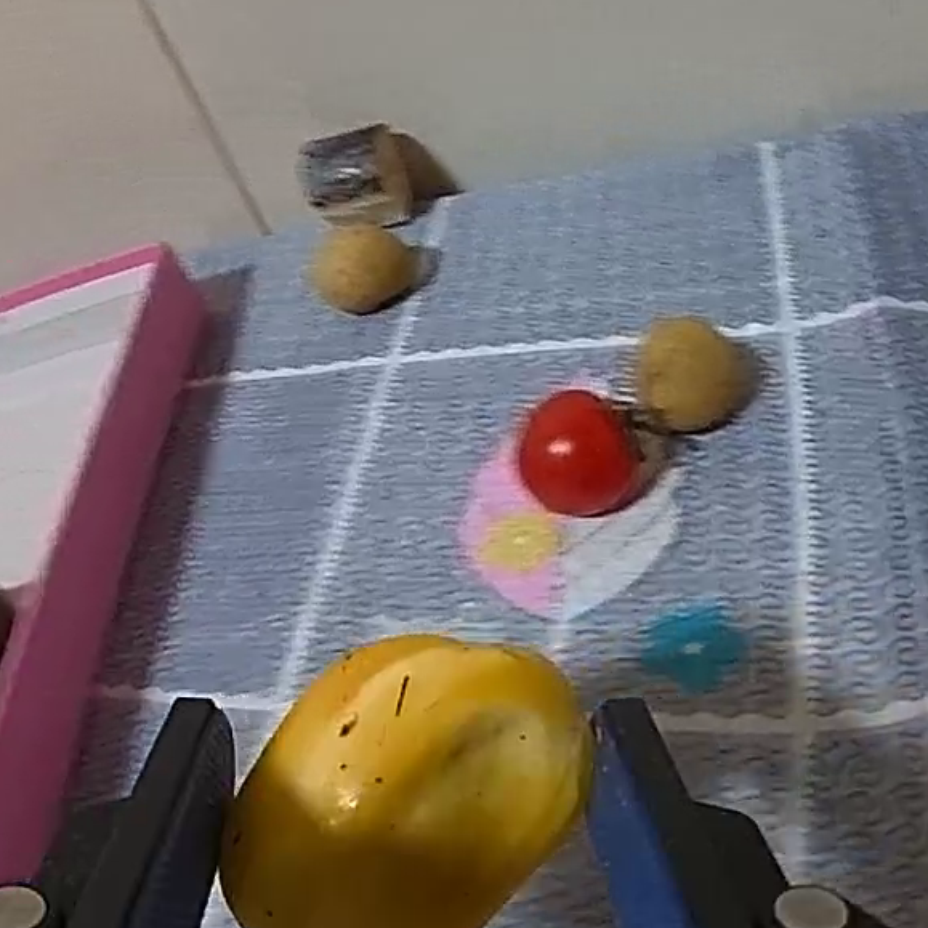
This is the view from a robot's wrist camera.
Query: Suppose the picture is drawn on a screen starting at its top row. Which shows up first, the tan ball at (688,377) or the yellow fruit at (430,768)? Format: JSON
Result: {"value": "the tan ball"}
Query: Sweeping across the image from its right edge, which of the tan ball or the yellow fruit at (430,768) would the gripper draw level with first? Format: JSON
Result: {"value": "the tan ball"}
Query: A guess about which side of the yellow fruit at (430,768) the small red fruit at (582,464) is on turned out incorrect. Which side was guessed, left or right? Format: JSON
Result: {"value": "left"}
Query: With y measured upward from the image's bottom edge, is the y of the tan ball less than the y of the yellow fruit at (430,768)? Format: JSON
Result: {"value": "no"}
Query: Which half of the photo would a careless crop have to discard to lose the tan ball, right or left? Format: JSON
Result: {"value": "right"}
